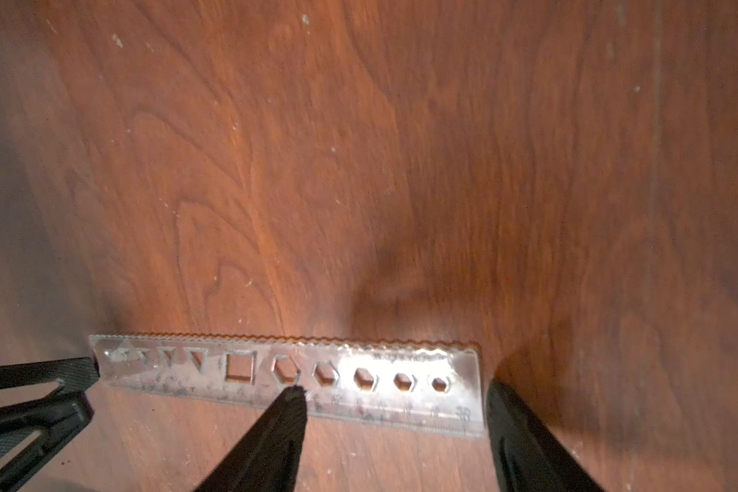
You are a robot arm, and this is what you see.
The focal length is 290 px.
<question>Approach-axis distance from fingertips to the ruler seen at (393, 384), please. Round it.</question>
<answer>1 cm</answer>
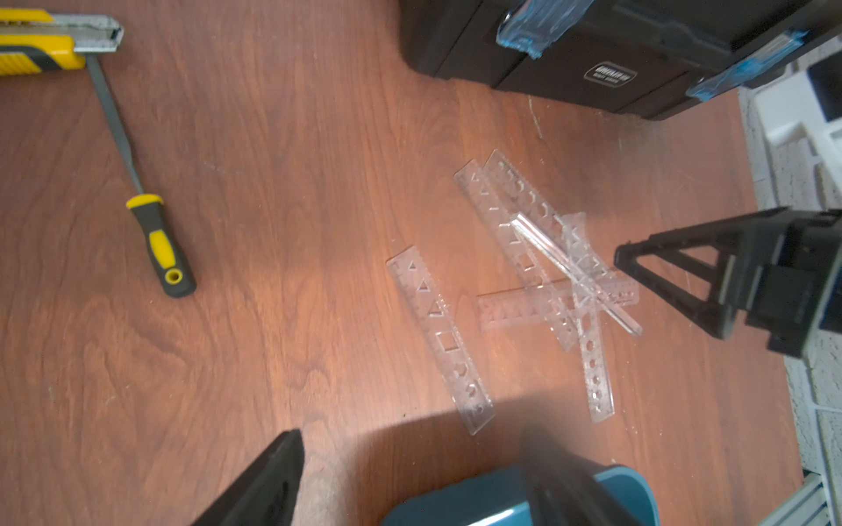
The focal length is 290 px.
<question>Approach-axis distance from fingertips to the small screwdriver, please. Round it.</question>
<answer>10 cm</answer>
